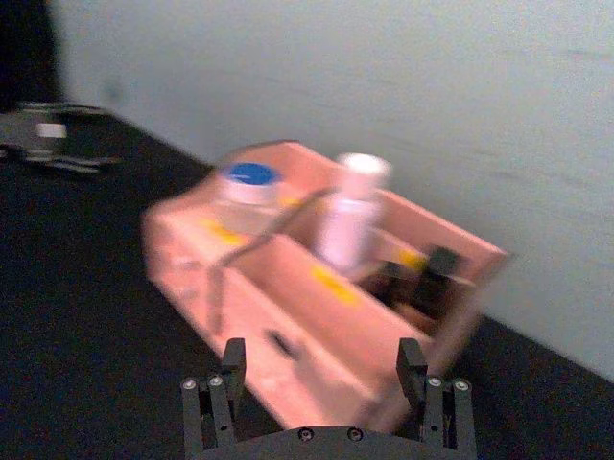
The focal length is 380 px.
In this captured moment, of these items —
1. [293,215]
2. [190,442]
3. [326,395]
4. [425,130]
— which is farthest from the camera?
[425,130]

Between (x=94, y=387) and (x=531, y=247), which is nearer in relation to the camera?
(x=94, y=387)

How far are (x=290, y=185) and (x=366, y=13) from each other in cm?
21.5

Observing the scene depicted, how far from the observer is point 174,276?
15.95 inches

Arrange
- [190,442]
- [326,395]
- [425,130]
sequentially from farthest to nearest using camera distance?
[425,130], [326,395], [190,442]

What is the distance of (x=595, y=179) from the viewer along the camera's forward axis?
13.77 inches

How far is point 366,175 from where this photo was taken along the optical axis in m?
0.282

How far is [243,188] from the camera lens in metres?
0.341

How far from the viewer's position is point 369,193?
290mm

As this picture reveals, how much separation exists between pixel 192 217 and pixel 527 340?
1.301 ft

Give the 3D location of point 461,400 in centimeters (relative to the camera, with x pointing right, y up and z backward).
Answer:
(5.3, -5.7, -12.6)

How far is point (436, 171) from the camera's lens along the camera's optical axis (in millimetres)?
440

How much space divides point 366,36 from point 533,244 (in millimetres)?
297

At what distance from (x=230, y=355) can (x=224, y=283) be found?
0.177 m

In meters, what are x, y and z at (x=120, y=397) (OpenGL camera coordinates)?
(-0.149, -0.136, -0.304)

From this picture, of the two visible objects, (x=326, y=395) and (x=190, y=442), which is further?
(x=326, y=395)

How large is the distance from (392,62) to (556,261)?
280 millimetres

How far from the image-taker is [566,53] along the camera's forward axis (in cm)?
33.0

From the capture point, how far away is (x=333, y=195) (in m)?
0.310

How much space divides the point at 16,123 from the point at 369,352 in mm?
402

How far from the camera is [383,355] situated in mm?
293

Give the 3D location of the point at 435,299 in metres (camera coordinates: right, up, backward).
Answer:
(0.095, -0.051, -0.274)

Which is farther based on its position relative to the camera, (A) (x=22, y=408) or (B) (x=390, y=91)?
(B) (x=390, y=91)
